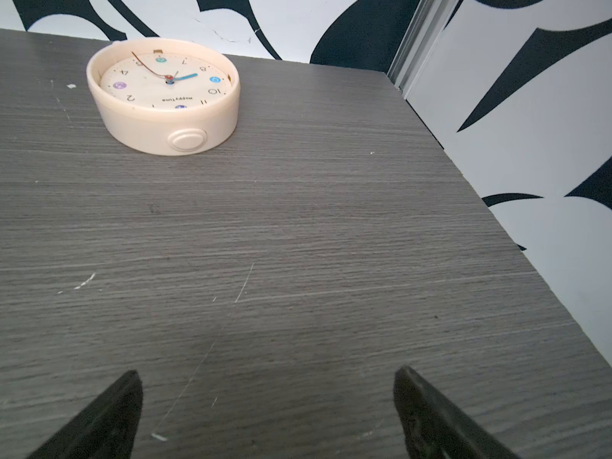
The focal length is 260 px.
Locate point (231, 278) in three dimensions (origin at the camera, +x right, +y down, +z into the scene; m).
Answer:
(-0.048, 0.030, 0.161)

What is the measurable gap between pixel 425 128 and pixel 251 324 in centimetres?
32.9

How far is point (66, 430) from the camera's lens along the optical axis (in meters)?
0.06

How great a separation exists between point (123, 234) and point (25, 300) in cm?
5.8

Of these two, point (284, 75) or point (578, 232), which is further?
point (284, 75)

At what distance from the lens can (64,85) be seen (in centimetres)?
23.2

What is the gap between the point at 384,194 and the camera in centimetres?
25.2

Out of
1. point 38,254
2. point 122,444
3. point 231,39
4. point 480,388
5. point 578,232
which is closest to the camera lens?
point 122,444

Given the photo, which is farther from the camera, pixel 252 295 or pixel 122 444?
pixel 252 295

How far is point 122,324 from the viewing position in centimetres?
12.9

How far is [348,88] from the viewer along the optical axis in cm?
37.5

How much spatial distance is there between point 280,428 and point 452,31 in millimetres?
459

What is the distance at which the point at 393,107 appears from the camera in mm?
370

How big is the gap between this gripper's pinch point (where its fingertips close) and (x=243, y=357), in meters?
0.05

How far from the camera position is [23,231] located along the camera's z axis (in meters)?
0.14

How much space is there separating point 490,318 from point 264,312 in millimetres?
164

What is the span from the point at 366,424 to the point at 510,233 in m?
0.28

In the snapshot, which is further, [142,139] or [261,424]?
[142,139]

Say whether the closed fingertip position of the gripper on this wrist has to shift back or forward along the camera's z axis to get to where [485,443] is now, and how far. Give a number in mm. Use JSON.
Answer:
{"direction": "back", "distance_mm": 30}

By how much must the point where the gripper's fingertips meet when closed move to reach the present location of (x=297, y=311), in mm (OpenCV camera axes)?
(6, -2, 67)

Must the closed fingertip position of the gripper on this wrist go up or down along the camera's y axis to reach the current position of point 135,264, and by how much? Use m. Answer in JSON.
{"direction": "up", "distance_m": 0.029}

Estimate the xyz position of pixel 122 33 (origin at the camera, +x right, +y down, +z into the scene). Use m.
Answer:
(-0.239, -0.238, 0.306)

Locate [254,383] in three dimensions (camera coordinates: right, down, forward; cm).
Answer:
(-2.7, 7.5, 13.2)

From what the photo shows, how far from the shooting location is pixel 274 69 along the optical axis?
0.36 m

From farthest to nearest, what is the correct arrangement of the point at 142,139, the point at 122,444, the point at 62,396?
the point at 142,139 → the point at 62,396 → the point at 122,444

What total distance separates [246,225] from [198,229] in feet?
0.11

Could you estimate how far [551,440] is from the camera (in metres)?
0.16
